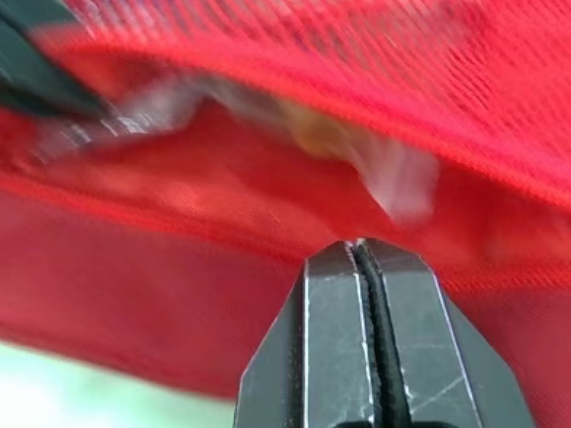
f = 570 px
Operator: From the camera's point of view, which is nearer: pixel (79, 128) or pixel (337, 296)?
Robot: Pixel (337, 296) is closest.
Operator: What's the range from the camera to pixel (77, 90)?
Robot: Pixel (77, 90) sits about 10.7 centimetres away.
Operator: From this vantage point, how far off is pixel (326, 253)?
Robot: It's roughly 8.3 centimetres from the lens.
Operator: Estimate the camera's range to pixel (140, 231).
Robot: Pixel (140, 231) sits about 11.9 centimetres away.
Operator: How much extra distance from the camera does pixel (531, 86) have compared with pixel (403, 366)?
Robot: 5.5 centimetres farther.
